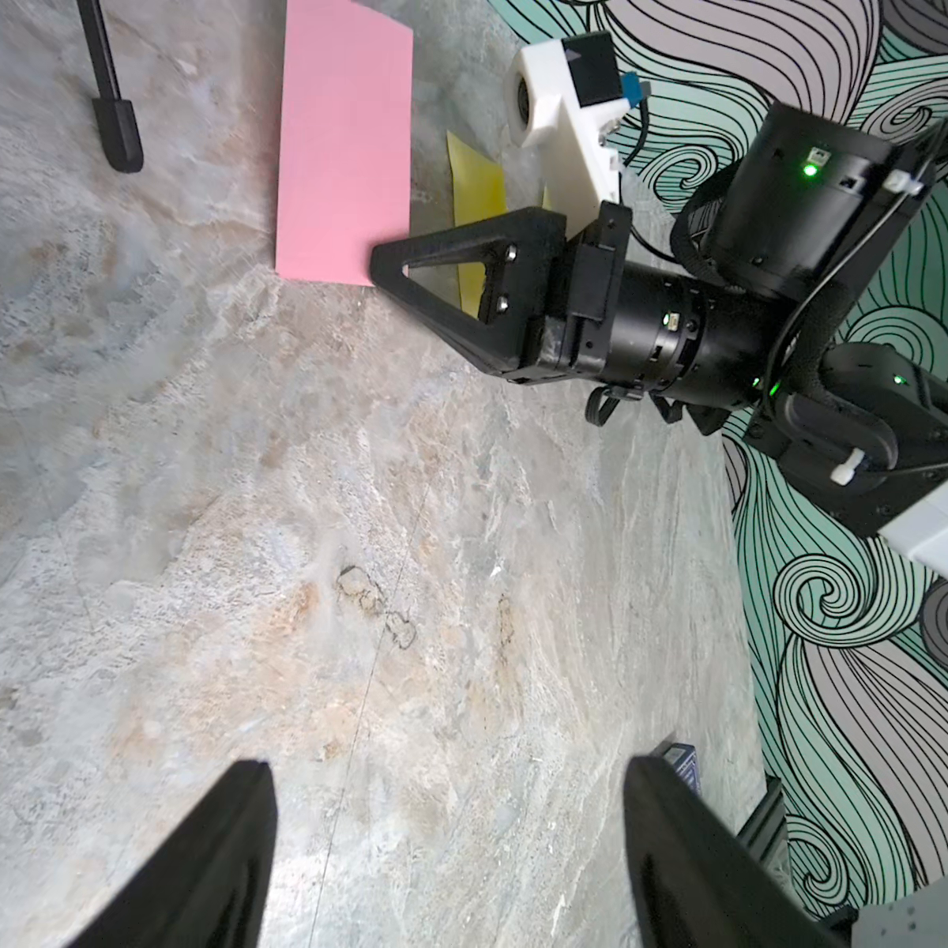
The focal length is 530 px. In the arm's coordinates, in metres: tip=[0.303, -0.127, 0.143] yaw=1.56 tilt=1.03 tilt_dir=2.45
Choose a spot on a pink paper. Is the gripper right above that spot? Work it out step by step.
Pink paper: at (344, 123)
Where the gripper would land: (164, 711)
Error right in the image ~ 0.041 m
Error up in the image ~ 0.252 m
Image right, in the arm's axes = (cos(yaw), sin(yaw)) = (cos(1.56), sin(1.56)) = (0.011, 1.000)
Image up, in the arm's axes = (-sin(yaw), cos(yaw)) = (-1.000, 0.011)
Move = error right * image right + error up * image up = 0.041 * (0.011, 1.000) + 0.252 * (-1.000, 0.011) = (-0.252, 0.044) m
Goal = tip + move = (0.303, -0.127) + (-0.252, 0.044) = (0.051, -0.083) m
Distance to move = sqrt((-0.252)**2 + 0.044**2) = 0.256 m
Lined up (within 0.02 m)? 0.256 >= 0.02, so no
